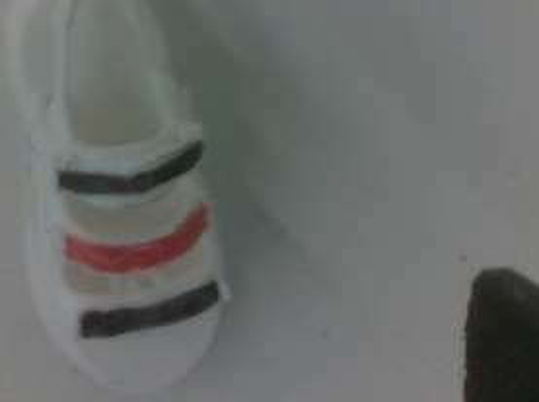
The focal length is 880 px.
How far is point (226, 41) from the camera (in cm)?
28.7
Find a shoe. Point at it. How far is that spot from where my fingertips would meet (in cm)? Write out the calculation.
Where the fingertips would meet: pixel (208, 332), depth ≈ 11.9 cm
Shoe: pixel (117, 204), depth ≈ 25.5 cm
Ahead = object depth - fingertip depth = 25.5 - 11.9 = 13.6 cm
Right of the fingertips ≈ -2.2 cm
Down from the fingertips ≈ -0.4 cm
Straight-line distance = √(ahead² + right² + down²) = √(13.6² + (-2.2)² + (-0.4)²) = 13.8 cm
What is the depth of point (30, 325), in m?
0.268
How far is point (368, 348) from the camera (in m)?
0.297
